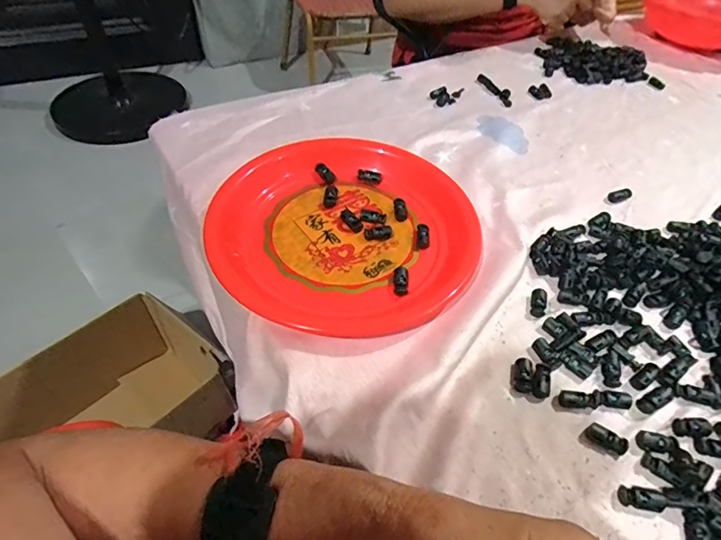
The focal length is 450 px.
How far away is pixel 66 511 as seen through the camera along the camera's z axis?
249mm

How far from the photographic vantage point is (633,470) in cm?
32.0

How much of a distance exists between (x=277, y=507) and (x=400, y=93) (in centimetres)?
56.8

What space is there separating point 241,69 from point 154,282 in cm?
82.5

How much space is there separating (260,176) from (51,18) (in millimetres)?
1389

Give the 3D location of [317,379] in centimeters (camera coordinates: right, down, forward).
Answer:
(-3.4, 8.6, 35.5)

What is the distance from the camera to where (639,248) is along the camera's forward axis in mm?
446

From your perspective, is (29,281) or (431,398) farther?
(29,281)

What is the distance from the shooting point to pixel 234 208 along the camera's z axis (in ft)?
1.473

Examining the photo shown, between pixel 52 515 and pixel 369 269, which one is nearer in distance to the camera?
pixel 52 515

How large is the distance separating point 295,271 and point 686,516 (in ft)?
1.144

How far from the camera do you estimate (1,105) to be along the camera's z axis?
1.318 metres

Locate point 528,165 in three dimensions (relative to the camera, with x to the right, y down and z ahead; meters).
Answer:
(0.207, -0.129, 0.549)

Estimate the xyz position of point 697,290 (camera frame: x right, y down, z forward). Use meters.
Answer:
(0.314, 0.019, 0.411)

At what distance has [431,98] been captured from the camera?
2.085 ft

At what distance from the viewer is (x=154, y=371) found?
88.7 centimetres

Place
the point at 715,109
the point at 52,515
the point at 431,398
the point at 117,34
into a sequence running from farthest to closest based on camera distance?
the point at 117,34 > the point at 715,109 > the point at 431,398 > the point at 52,515

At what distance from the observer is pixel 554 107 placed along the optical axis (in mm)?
645

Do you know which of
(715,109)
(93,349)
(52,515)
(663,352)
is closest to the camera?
(52,515)

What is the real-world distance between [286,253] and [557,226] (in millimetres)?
283

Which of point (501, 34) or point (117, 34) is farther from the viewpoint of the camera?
point (117, 34)

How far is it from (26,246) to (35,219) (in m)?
0.073

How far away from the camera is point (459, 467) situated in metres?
0.311
